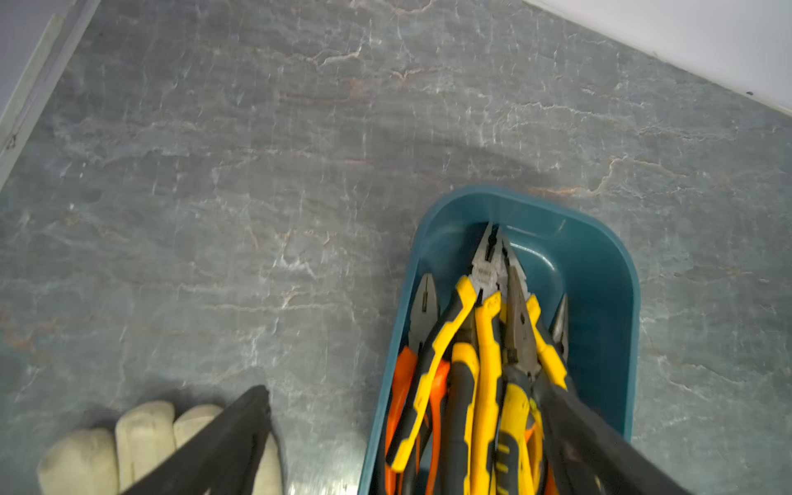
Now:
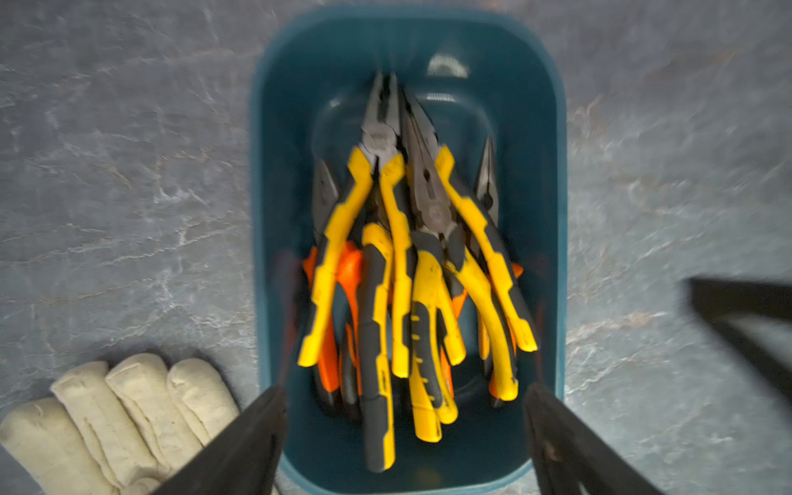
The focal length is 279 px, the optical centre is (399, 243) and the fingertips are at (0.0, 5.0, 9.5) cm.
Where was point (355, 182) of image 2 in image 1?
[462, 306]
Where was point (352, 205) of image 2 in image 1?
[457, 324]
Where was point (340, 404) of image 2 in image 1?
out of view
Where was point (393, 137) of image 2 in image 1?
[495, 276]
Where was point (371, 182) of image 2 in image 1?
[471, 308]
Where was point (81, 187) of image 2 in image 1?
[215, 235]
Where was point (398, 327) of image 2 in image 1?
[483, 451]
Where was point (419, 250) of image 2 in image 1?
[512, 383]
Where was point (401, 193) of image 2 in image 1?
[496, 325]
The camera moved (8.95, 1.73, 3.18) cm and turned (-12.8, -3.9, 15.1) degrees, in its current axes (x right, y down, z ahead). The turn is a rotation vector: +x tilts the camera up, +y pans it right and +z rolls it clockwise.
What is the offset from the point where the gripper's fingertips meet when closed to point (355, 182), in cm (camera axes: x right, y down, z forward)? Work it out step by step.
Match in image 1: (462, 306)
Lens distortion: small
Without the rotation = (462, 306) rotated by (12.8, 3.9, -15.1) degrees = (487, 223)
Shift in x = 487 - 355 = 132 px
Pixels from centre = 487 - 399 = 88 px
Depth = (focal length × move right - pixels from centre × move ahead) / shift = (279 × 8.95 - 88 × 3.18) / 132 = (2497.05 - 279.84) / 132 = 2217.21 / 132 = 16.8 cm
Right of the camera ≈ -2.7 cm
Down from the camera ≈ -3.4 cm
From the fingertips = (right, down, depth) - fingertips = (-2.7, -3.4, 16.8) - (0.0, 5.0, 9.5) = (-2.7, -8.4, 7.3) cm
Between the fingers? no
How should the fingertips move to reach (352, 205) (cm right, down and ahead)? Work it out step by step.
Match in image 1: (457, 324)
Lens distortion: small
Without the rotation = (457, 324) rotated by (12.8, 3.9, -15.1) degrees = (486, 241)
Shift in x = 486 - 352 = 134 px
Pixels from centre = 486 - 399 = 87 px
Depth = (focal length × move right - pixels from centre × move ahead) / shift = (279 × 8.95 - 87 × 3.18) / 134 = (2497.05 - 276.66) / 134 = 2220.39 / 134 = 16.6 cm
Right of the camera ≈ -2.8 cm
Down from the camera ≈ -2.1 cm
From the fingertips = (right, down, depth) - fingertips = (-2.8, -2.1, 16.6) - (0.0, 5.0, 9.5) = (-2.8, -7.1, 7.1) cm
Between the fingers? no
